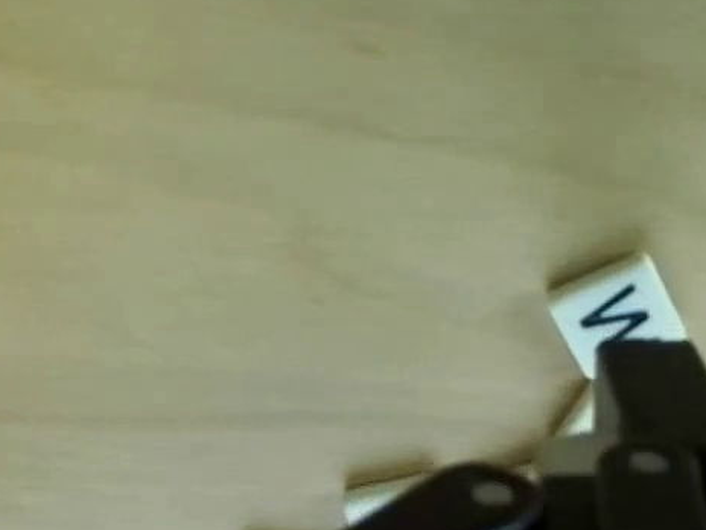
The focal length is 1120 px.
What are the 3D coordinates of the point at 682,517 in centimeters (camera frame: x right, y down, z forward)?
(3.4, 2.6, 11.3)

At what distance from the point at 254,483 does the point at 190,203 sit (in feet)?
0.196

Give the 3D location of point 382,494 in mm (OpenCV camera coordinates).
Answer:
(6, 43, 208)

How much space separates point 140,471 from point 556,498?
0.104 meters

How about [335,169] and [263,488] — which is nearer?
[335,169]

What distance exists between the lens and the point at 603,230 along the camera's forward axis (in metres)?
0.181

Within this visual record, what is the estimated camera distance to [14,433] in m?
0.206

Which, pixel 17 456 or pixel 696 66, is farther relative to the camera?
pixel 17 456

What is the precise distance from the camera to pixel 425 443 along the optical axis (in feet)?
0.673

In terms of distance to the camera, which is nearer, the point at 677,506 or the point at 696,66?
the point at 677,506

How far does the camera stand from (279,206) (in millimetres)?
181

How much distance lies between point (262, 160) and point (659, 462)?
81 millimetres

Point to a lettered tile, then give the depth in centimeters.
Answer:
(609, 309), 18.6 centimeters

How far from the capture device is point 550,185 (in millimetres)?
177

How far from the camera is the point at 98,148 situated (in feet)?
0.579

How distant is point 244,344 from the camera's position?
19.5 centimetres

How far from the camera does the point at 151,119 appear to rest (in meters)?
0.173

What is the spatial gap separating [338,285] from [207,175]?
0.029 m
